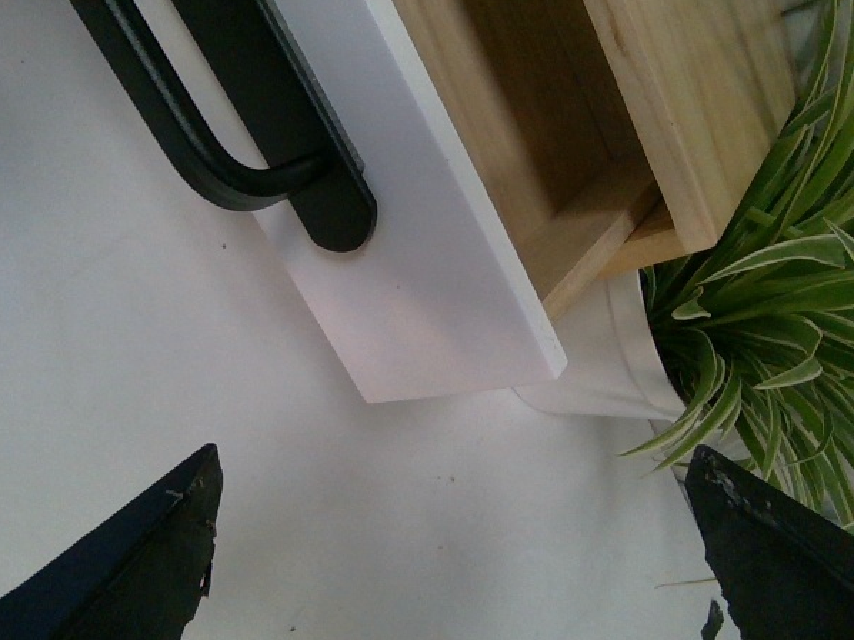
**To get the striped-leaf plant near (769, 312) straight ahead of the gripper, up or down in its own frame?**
down

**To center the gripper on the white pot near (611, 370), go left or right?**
right

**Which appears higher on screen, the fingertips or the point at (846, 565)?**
the fingertips

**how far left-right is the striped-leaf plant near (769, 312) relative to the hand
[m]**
0.193 metres right

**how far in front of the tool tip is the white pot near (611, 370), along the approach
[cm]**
22.3 centimetres

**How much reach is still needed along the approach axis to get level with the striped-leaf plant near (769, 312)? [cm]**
19.6 centimetres

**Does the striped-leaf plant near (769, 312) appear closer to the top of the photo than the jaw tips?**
yes

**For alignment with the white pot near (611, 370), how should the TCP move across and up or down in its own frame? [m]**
0.126 metres right, 0.130 metres down

